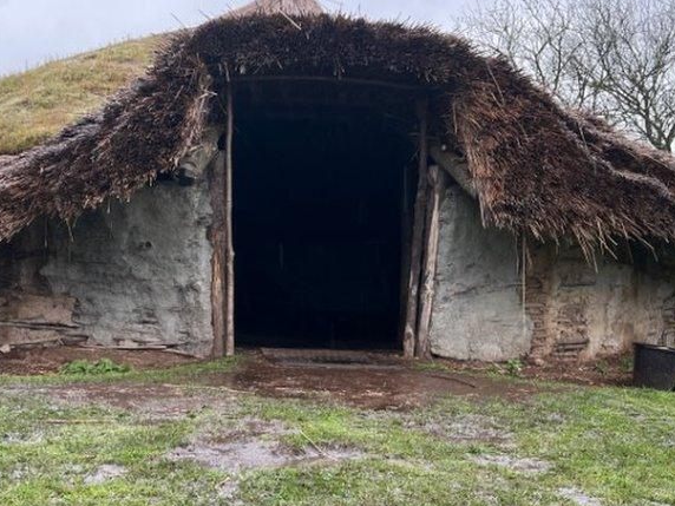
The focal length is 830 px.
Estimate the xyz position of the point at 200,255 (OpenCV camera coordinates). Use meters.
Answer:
(-1.58, 0.03, 9.45)

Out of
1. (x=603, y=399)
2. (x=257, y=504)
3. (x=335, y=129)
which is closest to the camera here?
(x=257, y=504)

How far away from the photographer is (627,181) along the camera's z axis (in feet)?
30.8

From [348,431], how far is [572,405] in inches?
101

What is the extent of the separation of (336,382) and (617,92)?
50.5ft

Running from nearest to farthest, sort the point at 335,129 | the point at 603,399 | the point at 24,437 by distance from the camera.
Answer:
1. the point at 24,437
2. the point at 603,399
3. the point at 335,129

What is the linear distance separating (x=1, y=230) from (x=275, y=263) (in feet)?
31.3

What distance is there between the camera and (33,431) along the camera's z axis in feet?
17.2

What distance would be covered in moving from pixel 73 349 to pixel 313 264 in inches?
352

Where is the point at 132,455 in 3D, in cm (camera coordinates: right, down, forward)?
(-115, 114, 459)

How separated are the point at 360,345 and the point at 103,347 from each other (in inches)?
168

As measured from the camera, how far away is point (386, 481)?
4.25 meters

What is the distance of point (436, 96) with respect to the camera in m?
10.2

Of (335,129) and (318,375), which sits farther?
(335,129)

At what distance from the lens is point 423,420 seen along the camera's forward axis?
6.18 meters

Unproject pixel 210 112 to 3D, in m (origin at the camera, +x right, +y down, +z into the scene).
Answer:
(-1.49, -1.65, 9.69)

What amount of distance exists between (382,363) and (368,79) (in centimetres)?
342

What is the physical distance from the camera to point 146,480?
4.11 meters

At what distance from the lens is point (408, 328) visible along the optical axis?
992 centimetres

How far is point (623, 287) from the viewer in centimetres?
1042

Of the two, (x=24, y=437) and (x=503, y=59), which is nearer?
(x=24, y=437)

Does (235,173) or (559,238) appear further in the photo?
(235,173)

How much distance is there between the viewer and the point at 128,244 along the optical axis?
374 inches
